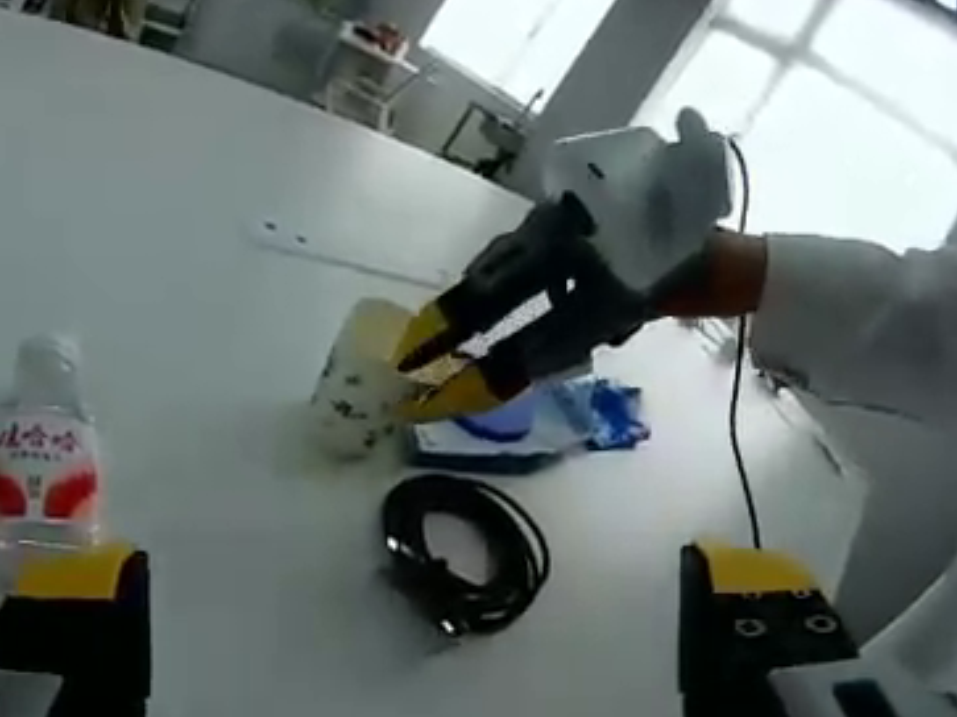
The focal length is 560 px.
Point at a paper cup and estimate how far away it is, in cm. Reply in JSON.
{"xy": [359, 394], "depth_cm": 30.4}
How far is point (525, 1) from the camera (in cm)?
360.2
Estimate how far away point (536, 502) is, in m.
0.40
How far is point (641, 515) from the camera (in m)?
0.46
